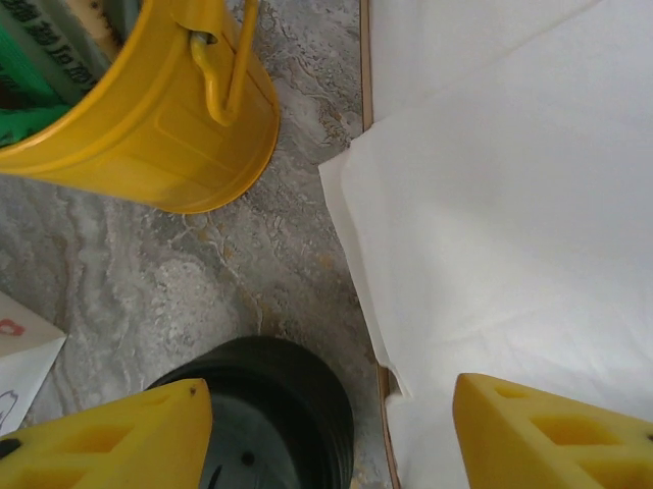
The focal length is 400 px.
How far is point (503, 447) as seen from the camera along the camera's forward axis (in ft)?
0.226

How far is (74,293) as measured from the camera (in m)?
0.207

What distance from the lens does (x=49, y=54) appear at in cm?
9.6

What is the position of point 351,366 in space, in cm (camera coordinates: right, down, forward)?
(1.1, 5.8, 19.0)

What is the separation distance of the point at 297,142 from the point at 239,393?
11.8cm

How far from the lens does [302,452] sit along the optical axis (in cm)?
13.2

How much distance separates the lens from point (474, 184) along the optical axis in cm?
16.4

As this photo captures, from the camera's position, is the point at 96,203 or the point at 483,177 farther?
the point at 96,203

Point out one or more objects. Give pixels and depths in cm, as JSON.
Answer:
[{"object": "white paper sheet", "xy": [511, 203], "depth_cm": 16.3}, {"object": "black lids", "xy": [260, 419], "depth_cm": 13.2}]

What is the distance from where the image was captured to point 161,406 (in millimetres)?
75

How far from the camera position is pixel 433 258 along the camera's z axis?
0.539 ft

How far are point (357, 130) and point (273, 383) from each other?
0.120 meters

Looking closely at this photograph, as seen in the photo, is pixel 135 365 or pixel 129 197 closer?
pixel 129 197

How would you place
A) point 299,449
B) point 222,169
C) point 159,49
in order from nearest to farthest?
point 159,49 → point 299,449 → point 222,169

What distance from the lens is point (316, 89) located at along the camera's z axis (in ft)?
0.636

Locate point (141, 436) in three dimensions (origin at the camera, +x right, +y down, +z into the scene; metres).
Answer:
(-0.031, 0.032, 0.065)

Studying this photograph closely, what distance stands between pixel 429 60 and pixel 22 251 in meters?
0.226

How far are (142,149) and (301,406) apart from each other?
3.89 inches
